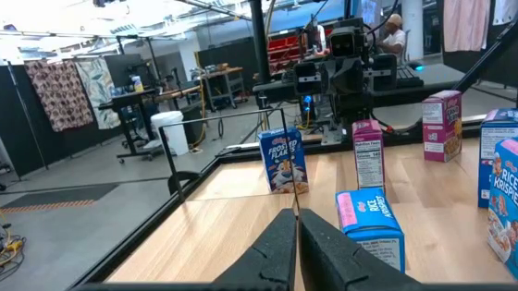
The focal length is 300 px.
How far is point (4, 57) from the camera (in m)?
4.63
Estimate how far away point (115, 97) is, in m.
4.18
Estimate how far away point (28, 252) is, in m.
2.46
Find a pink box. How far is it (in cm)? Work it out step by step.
Location: (442, 105)
Edges: (441, 91), (443, 161)
Span in pixels = sqrt((443 - 441)**2 + (161 - 91)**2) = 70 px
True span ~ 13.1 cm
Depth = focal length * true span / span in pixels = 300 * 13.1 / 70 = 56.1 cm
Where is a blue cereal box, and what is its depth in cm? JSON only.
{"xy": [503, 124], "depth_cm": 36.2}
